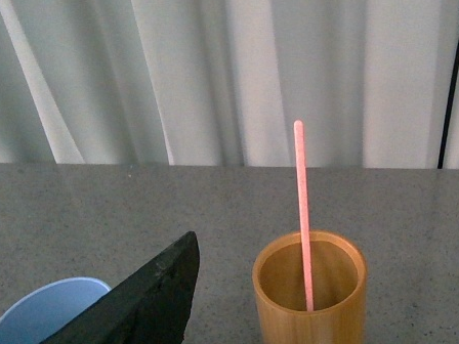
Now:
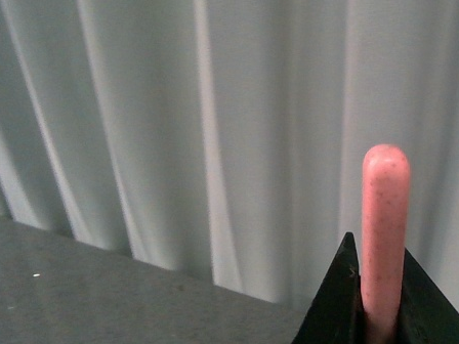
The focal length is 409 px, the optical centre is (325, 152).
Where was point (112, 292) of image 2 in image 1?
out of view
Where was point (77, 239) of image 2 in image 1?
out of view
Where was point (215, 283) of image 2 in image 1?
[57, 161]
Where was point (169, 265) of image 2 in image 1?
[6, 157]
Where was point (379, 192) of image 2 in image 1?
moved
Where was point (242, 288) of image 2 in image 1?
[82, 157]
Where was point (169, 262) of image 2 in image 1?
[5, 154]
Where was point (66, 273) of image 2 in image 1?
out of view
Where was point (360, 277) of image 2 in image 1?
on the gripper
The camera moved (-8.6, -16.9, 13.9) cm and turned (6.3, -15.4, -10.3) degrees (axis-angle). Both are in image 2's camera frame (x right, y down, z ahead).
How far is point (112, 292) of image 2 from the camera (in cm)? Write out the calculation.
Same point in image 1: out of view, so can't triangulate
Depth ~ 59.2 cm
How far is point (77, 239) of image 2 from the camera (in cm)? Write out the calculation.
Same point in image 1: out of view, so can't triangulate
Depth ~ 69.3 cm
